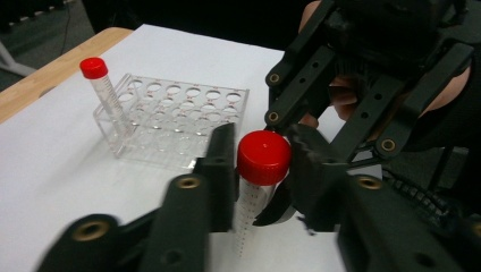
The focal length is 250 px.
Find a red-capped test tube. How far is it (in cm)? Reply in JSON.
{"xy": [94, 69], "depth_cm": 21.7}
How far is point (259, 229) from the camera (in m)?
0.253
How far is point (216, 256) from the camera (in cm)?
23.4
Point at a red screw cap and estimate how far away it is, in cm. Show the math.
Pixel: (264, 149)
Opposite edges: (263, 130), (263, 185)
Span in pixels = 185 - 130 = 55 px
Actual span ≈ 2.0 cm
Distance from the camera = focal length * actual span / span in pixels = 250 * 2.0 / 55 = 9.1 cm
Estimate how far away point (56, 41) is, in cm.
168.7
